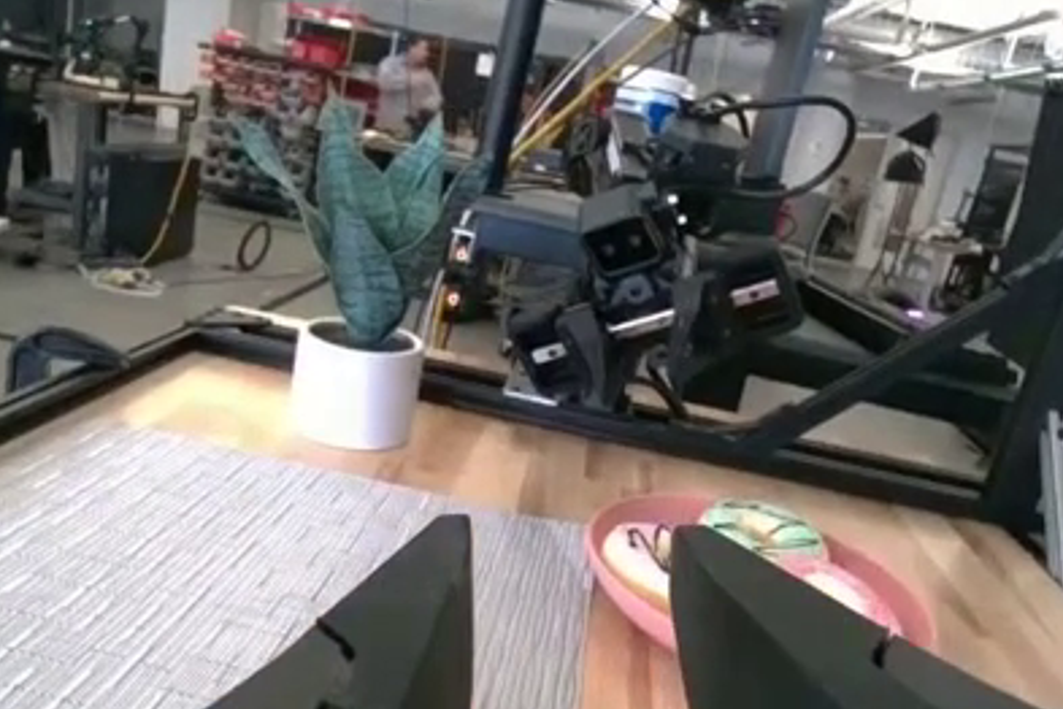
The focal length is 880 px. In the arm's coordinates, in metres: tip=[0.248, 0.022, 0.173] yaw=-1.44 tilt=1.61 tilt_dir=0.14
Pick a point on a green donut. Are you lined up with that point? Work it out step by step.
Green donut: pixel (758, 523)
Where the gripper would land, going straight down: below the picture
Error right in the picture ≈ 0.169 m
Error up in the picture ≈ 0.377 m
Picture right, in the arm's axes = (cos(yaw), sin(yaw)) = (cos(-1.44), sin(-1.44)) = (0.130, -0.991)
Picture up, in the arm's axes = (-sin(yaw), cos(yaw)) = (0.991, 0.130)
Move = error right × picture right + error up × picture up = 0.169 × (0.130, -0.991) + 0.377 × (0.991, 0.130) = (0.396, -0.118) m
Target = tip + move = (0.248, 0.022) + (0.396, -0.118) = (0.644, -0.096) m
Length of the move = √(0.396² + (-0.118)²) = 0.413 m
Lined up (within 0.02 m)? 0.413 ≥ 0.02, so no
